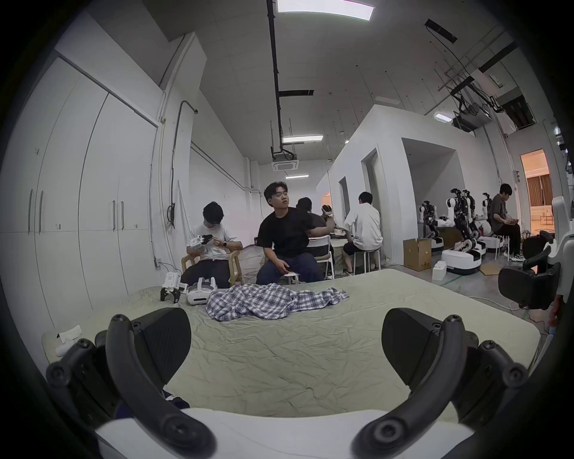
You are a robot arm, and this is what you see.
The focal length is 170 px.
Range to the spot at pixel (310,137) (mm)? Maybe 4626 millimetres.
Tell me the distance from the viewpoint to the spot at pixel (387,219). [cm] Estimated at 309.3 centimetres.
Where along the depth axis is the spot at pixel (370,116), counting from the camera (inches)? Roughly 107.1 inches.
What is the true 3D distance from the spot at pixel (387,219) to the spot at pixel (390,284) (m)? Somewhere around 2.746 metres.
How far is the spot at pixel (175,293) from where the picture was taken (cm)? 88.4 centimetres or so.
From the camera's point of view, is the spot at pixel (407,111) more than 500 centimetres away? no
